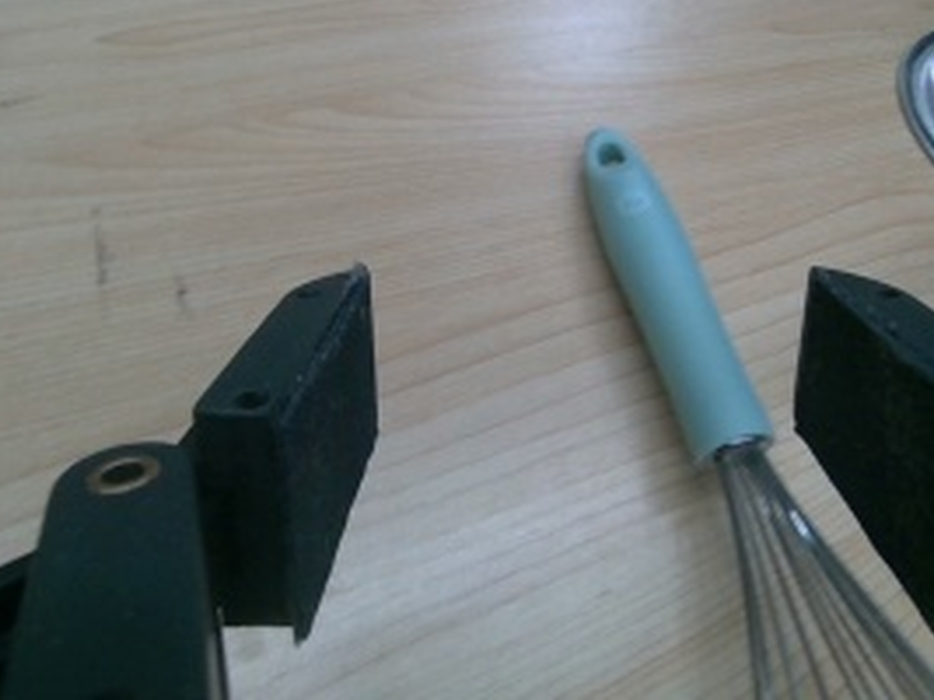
Prompt: Judging by the image, how wide do you think the handle is?
Response: Approximately 0.9 inches

